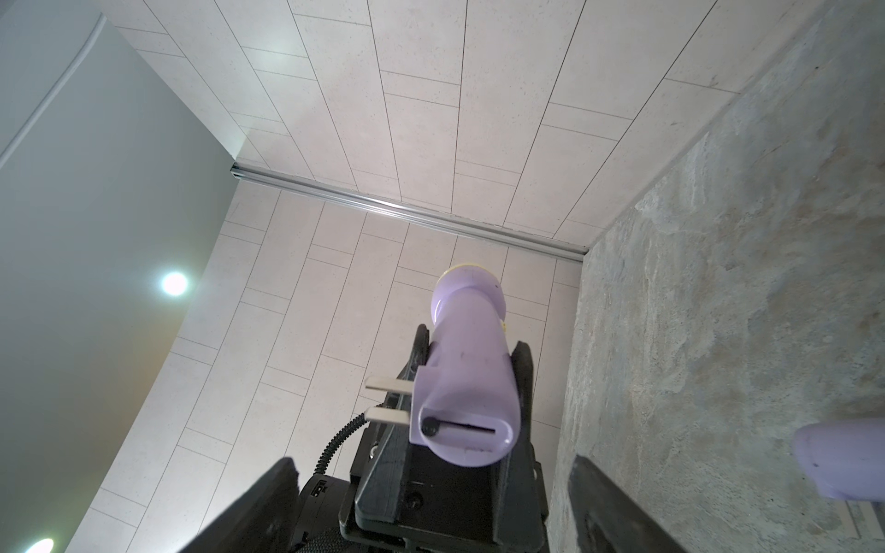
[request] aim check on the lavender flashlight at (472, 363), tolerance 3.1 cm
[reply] Yes
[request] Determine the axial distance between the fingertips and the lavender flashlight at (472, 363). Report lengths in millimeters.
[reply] 32
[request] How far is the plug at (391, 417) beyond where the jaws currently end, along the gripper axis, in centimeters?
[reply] 2.9
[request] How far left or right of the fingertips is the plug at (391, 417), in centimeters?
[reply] left 1.6
